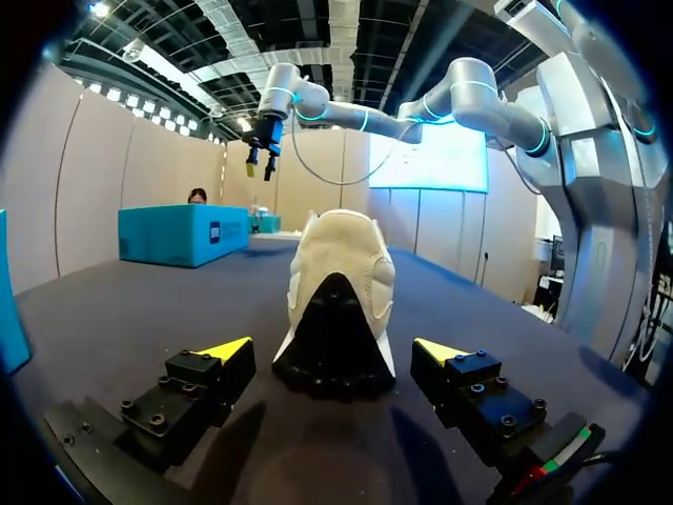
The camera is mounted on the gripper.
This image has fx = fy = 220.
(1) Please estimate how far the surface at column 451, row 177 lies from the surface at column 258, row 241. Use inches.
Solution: The distance is about 56.5 in.
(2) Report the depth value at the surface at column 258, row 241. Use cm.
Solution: About 91.3 cm.
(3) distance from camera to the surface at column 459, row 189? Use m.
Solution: Roughly 1.433 m.
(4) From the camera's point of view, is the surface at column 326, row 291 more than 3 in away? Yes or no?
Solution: Yes.
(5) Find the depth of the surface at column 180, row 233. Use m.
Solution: The surface at column 180, row 233 sits about 0.401 m away.
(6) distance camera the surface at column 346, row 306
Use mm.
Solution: Depth: 118 mm.
